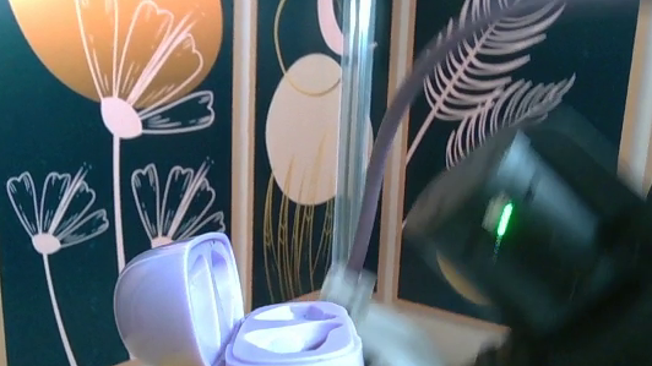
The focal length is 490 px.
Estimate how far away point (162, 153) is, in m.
0.599
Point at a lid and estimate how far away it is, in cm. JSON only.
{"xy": [178, 294], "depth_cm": 7.2}
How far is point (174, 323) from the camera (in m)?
0.072
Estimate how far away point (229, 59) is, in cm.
65.9
